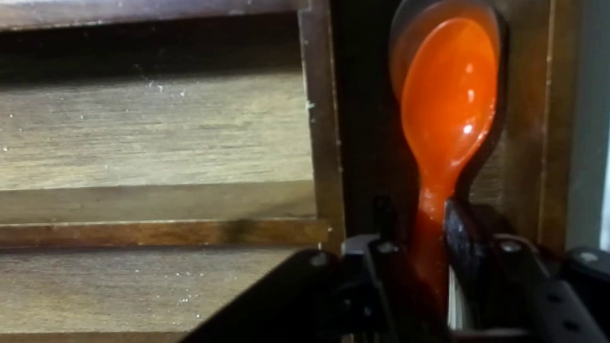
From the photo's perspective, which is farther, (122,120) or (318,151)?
(122,120)

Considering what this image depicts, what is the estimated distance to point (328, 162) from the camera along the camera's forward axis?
14.4 centimetres

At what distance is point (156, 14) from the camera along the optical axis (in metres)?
0.138

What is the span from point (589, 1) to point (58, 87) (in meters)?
0.207

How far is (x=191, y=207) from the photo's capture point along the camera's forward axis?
0.558 ft

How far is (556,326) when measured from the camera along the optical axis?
85 mm

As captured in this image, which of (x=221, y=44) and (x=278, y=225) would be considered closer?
(x=278, y=225)

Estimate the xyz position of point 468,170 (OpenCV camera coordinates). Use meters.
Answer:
(0.063, 0.000, 0.177)

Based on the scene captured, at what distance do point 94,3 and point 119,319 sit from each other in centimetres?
14.6

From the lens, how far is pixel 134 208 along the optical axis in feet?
0.568

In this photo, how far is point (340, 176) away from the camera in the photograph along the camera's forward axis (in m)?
0.145

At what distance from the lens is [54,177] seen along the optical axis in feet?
0.678

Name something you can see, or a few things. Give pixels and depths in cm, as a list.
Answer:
- orange spoon [450,90]: 15.2 cm
- dark-brown wooden utensil holder [319,129]: 14.1 cm

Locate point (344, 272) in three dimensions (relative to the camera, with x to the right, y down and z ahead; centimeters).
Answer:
(1.1, 2.7, 12.3)

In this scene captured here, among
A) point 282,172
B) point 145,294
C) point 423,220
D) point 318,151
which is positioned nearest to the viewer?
point 318,151

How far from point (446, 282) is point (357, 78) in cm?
8.4

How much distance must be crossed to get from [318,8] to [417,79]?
0.043 meters

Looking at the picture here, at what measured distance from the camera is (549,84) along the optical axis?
0.424 ft
